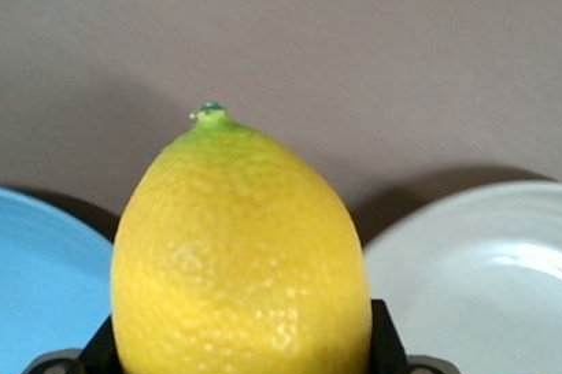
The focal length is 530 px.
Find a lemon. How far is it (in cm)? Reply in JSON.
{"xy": [239, 288], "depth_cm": 10.9}
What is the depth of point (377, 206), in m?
0.233
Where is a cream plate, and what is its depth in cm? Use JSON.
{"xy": [555, 284], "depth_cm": 23.1}
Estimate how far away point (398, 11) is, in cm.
22.5
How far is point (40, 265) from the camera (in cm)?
22.1
